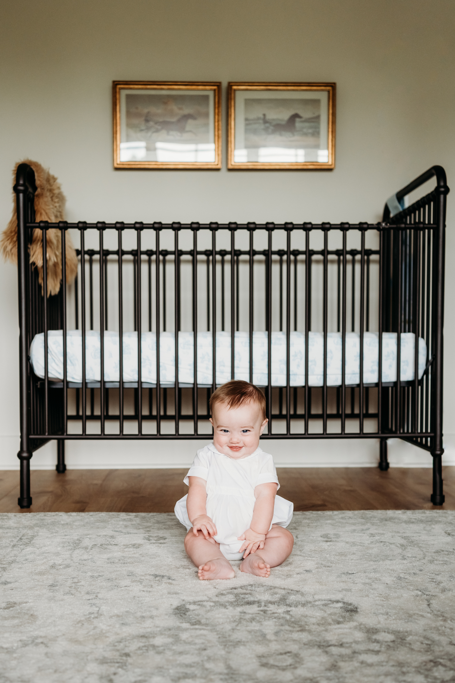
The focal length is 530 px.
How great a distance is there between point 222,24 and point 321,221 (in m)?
0.92

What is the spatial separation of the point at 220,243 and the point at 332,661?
1.79 m

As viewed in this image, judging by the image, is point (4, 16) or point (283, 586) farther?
point (4, 16)

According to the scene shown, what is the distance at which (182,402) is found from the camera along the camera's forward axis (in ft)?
7.50

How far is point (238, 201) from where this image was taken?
227 centimetres

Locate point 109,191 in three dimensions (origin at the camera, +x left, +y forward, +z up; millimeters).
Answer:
(500, 2242, 634)

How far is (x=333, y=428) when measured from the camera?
2297mm

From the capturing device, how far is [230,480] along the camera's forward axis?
114 cm

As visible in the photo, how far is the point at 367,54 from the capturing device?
226cm

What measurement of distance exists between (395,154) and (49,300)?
61.3 inches

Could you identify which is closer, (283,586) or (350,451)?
(283,586)

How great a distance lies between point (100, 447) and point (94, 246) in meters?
0.85

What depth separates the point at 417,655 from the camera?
2.39 feet

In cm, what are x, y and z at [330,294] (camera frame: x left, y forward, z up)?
(-45, 230, 20)

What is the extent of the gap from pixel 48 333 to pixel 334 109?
149 cm

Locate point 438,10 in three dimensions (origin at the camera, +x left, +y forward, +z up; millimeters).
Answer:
(-896, 2258, 1406)

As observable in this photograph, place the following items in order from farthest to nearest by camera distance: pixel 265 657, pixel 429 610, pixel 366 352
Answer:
pixel 366 352, pixel 429 610, pixel 265 657

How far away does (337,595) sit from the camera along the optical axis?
923mm

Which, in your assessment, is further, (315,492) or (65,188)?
(65,188)

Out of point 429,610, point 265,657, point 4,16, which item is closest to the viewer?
point 265,657

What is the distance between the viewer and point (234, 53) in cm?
223

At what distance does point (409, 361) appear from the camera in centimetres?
167

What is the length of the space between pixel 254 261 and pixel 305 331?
77cm
